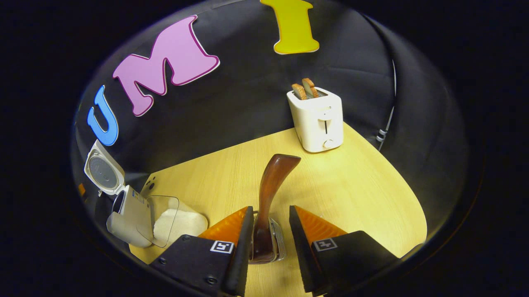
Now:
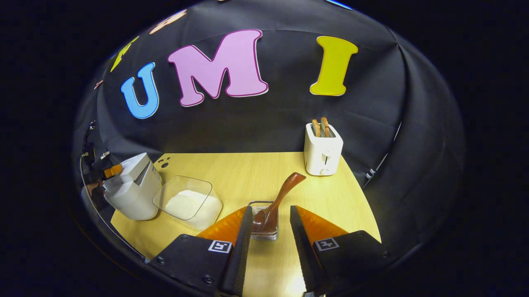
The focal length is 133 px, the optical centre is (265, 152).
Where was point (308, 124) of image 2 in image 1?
[289, 92]
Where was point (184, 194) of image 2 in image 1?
[167, 215]
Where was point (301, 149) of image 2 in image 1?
[291, 124]
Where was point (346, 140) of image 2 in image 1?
[342, 98]
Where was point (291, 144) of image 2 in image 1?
[276, 122]
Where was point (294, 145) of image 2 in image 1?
[281, 122]
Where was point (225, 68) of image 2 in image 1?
[164, 59]
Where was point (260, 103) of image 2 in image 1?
[219, 82]
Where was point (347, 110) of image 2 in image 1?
[331, 67]
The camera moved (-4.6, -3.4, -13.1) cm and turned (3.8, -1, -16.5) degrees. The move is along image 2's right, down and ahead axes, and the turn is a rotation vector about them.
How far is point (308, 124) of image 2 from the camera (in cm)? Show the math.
Same point in image 1: (289, 92)
Lens distortion: too large to triangulate
Estimated depth ~ 54.2 cm
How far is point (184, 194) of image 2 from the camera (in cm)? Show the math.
Same point in image 1: (167, 215)
Lens distortion: too large to triangulate
Estimated depth ~ 40.5 cm
